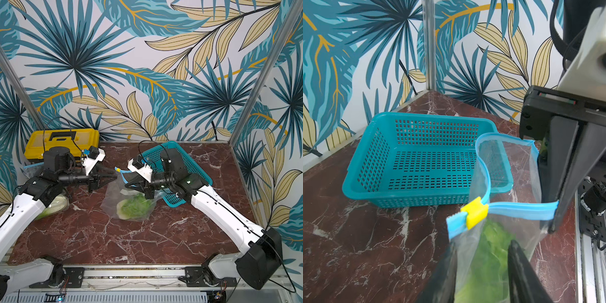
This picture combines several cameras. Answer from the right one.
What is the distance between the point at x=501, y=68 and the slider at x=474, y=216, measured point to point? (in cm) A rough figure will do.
71 cm

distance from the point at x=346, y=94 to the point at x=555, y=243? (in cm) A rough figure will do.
71 cm

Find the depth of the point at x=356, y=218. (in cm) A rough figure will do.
43 cm

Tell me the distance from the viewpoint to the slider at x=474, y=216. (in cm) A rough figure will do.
10 cm

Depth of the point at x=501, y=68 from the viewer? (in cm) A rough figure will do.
68 cm

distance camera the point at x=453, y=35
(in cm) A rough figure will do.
71 cm

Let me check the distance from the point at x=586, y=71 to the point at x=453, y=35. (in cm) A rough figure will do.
76 cm

